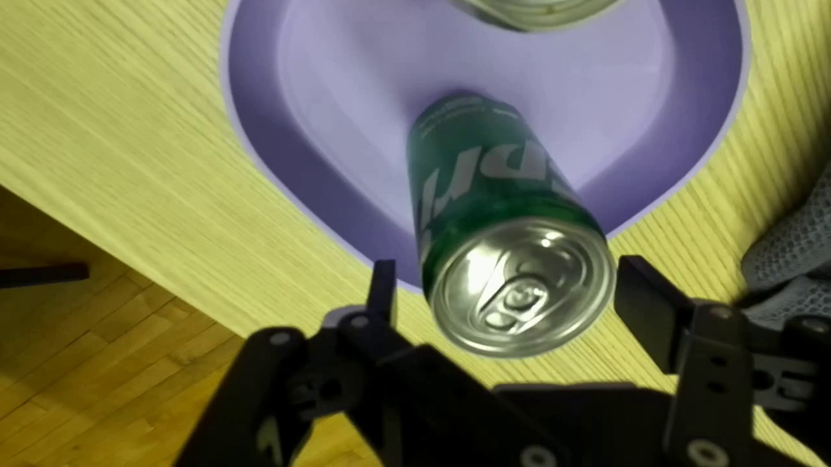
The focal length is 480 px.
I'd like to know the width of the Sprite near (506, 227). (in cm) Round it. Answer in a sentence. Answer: The estimated width of the Sprite near (506, 227) is 5 cm.
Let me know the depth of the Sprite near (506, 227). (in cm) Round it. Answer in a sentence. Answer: The distance between the lens and the Sprite near (506, 227) is 13 cm.
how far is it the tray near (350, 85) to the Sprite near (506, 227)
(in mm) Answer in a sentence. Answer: The Sprite near (506, 227) lies at a distance from the tray near (350, 85) of about 119 mm.
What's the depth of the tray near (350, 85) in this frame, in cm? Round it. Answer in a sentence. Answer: The tray near (350, 85) has a depth from the camera of 21 cm.
